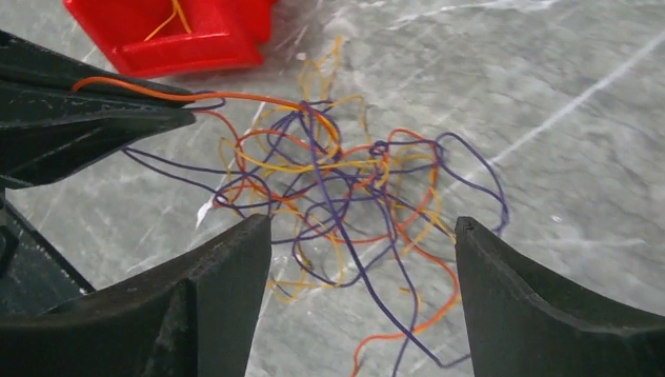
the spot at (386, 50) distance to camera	12 inches
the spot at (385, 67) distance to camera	12 inches
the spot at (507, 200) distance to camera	11 inches
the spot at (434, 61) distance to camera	11 inches
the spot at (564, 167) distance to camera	10 inches
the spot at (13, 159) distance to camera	8 inches
